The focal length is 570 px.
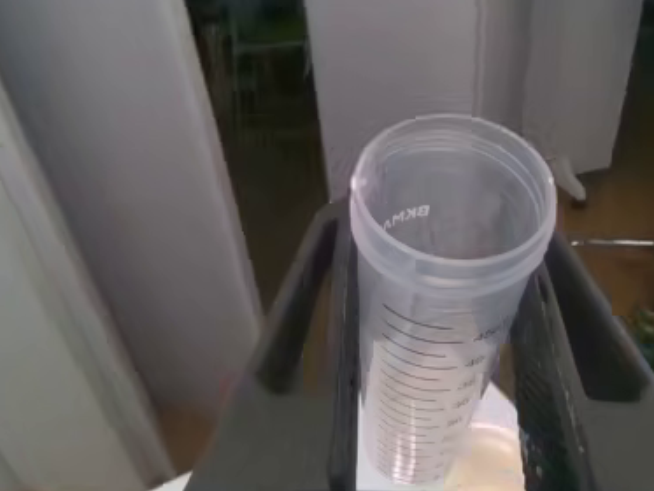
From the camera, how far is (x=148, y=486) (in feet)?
3.56

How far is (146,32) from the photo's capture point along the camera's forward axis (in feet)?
2.71

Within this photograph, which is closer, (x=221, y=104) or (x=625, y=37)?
(x=625, y=37)

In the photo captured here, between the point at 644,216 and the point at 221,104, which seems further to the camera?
the point at 221,104

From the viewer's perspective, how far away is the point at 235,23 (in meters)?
2.85

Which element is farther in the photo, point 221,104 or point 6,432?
point 221,104

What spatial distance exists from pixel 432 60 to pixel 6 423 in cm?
114.9

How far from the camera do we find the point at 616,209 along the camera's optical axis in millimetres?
1829

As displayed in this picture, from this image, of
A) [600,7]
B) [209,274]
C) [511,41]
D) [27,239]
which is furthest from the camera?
[600,7]

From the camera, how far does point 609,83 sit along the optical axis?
5.849ft

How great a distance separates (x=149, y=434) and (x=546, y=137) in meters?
1.51

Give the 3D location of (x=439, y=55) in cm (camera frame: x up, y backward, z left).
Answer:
(44.2, -130.1, -26.3)

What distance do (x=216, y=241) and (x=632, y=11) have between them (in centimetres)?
146.4

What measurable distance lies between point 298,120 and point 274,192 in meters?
0.59

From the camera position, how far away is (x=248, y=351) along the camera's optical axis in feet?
3.93

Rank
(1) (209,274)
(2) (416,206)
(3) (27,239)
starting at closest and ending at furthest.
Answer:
(2) (416,206)
(3) (27,239)
(1) (209,274)

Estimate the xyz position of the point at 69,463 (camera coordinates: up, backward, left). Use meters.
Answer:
(-0.417, -1.135, 0.488)

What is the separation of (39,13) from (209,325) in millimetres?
619

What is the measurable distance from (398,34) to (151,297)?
0.77m

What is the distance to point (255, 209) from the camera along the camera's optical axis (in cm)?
208.8

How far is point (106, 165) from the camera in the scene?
3.268ft

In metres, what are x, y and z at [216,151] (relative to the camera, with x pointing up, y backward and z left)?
(0.152, -0.945, 0.176)

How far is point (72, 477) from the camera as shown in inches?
46.09
